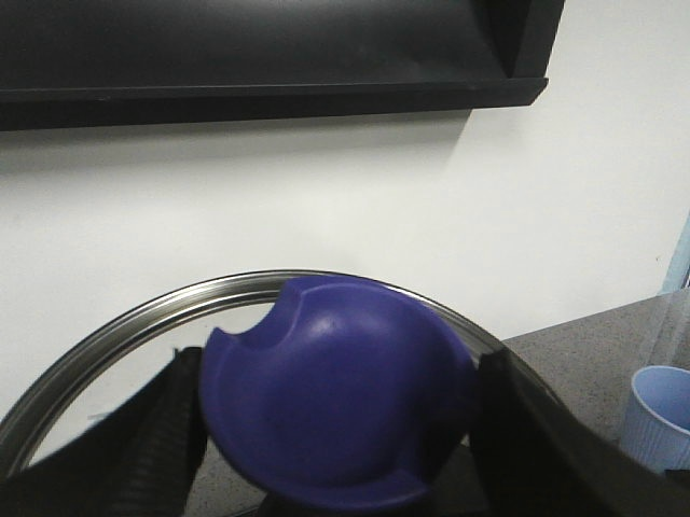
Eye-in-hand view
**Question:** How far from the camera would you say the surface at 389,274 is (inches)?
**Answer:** Roughly 20.6 in.

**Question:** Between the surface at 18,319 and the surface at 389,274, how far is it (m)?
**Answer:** Roughly 0.311 m.

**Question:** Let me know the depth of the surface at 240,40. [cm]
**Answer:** Roughly 31.7 cm.

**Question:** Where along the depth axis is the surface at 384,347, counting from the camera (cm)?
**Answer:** Roughly 12.5 cm.

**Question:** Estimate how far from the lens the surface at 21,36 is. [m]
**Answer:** Roughly 0.269 m.

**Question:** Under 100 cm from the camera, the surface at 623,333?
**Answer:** Yes.

